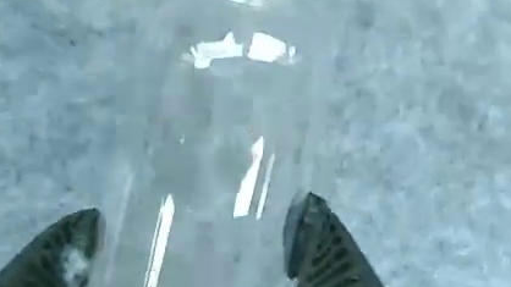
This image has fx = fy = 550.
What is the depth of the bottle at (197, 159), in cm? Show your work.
Physical size ≈ 4.6 cm
Endpoints: (137, 145), (305, 186)
Size in pixels = sqrt((305 - 137)^2 + (186 - 145)^2) = 173 px
Depth = focal length * physical size / size in pixels = 550 * 4.6 / 173 = 14.6 cm
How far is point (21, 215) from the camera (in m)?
0.145
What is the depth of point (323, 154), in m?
0.154
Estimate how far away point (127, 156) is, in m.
0.145
